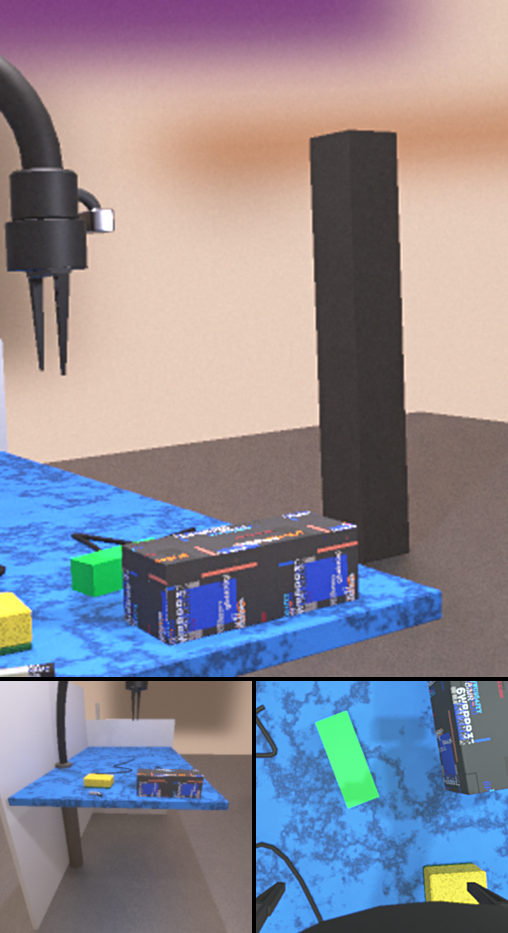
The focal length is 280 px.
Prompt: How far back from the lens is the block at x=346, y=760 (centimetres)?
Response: 33

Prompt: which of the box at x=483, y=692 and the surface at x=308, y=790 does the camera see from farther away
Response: surface at x=308, y=790

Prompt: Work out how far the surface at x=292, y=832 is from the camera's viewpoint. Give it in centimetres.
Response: 37

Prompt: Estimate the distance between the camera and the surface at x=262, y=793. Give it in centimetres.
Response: 36

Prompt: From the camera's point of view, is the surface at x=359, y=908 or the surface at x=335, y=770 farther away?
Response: surface at x=359, y=908

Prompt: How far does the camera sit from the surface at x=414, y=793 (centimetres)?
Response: 38

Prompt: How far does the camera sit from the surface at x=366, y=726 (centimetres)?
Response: 36

